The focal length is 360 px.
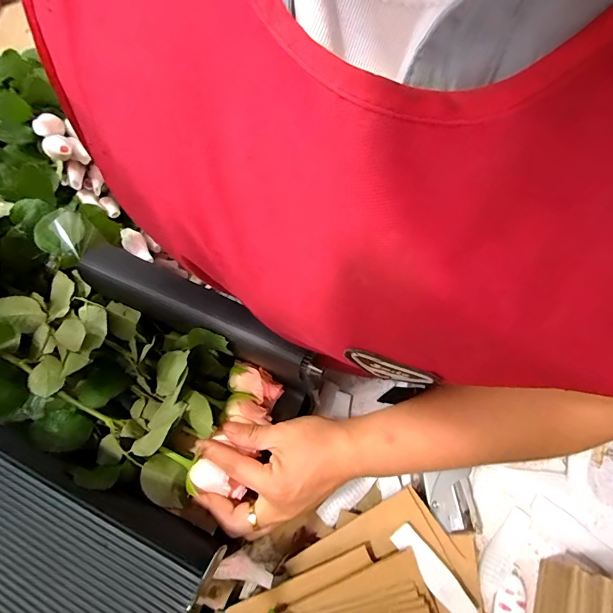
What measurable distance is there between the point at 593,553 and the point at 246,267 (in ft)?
1.521

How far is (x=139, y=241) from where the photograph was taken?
2.025 ft

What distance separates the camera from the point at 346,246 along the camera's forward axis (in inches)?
4.73

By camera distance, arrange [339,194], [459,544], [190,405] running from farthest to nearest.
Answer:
[459,544] > [190,405] > [339,194]

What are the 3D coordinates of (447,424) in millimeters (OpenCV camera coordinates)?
(103, 86, 266)

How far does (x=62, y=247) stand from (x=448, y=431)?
39.3cm

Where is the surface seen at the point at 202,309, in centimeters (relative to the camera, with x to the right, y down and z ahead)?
(-8.1, 0.2, 28.7)

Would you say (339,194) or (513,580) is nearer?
(339,194)

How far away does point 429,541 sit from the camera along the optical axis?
34.2cm

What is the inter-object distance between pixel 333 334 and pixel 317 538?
0.309m

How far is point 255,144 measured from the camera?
0.127 metres

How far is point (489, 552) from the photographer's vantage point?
0.366 m

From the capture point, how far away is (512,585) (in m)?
0.355

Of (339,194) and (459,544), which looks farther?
(459,544)

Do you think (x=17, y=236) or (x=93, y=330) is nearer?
(x=93, y=330)

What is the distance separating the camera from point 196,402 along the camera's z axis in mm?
312

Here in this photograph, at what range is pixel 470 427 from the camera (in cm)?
26.0

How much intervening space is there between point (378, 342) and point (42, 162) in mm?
687

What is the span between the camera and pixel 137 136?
154 millimetres

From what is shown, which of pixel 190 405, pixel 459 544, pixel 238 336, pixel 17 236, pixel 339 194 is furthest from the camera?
pixel 17 236

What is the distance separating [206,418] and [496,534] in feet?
1.052

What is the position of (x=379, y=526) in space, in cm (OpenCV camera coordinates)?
(7.1, 21.3, 35.5)

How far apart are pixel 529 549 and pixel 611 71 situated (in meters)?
0.446
